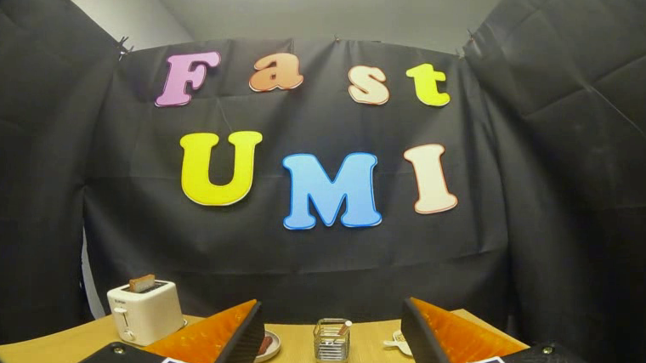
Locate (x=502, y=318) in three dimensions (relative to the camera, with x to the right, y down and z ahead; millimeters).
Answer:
(599, 521, 678)

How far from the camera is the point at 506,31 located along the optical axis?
0.729 metres

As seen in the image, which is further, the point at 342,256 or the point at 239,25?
the point at 239,25

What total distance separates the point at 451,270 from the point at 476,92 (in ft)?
2.614

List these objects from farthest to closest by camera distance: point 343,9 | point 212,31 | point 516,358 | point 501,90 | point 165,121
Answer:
point 212,31 > point 343,9 > point 165,121 > point 501,90 > point 516,358

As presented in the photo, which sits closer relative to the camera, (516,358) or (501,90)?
(516,358)

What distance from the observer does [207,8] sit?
70.94 inches

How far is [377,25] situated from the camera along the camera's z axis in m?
1.766

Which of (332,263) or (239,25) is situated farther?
(239,25)

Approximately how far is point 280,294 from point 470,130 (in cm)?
93.4

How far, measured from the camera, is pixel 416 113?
99.2 cm

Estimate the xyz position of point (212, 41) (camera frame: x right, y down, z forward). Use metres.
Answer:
(-0.572, -0.831, 1.180)

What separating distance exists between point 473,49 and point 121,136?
162.9 cm

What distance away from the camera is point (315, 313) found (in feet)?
2.552

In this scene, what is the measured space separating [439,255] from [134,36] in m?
2.336

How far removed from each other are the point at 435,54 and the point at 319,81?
58.7cm

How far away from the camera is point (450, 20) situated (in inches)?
64.38

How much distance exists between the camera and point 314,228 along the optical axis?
0.869m

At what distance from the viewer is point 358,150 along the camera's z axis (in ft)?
3.121

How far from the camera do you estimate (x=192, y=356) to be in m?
0.078

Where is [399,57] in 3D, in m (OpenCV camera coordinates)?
(0.332, -0.645, 1.103)

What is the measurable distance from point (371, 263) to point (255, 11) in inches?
88.79

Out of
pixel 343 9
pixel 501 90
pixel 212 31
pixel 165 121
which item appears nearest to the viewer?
pixel 501 90
